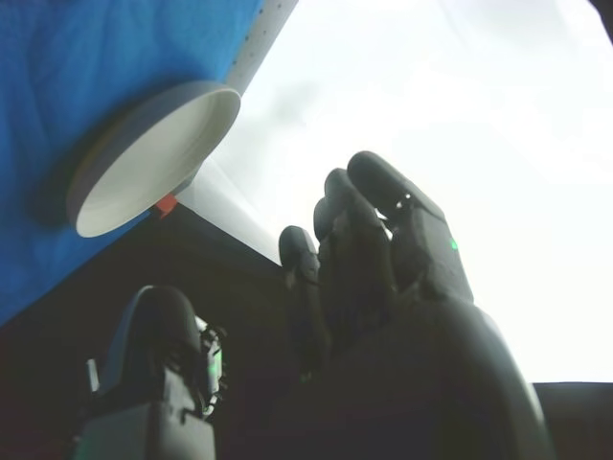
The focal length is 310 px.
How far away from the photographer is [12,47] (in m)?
0.125

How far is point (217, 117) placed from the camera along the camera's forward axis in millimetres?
354

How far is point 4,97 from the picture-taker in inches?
5.49

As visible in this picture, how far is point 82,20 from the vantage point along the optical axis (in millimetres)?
141

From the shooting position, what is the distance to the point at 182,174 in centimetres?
39.9

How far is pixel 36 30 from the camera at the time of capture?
12.7 cm

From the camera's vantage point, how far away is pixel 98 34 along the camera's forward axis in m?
0.154
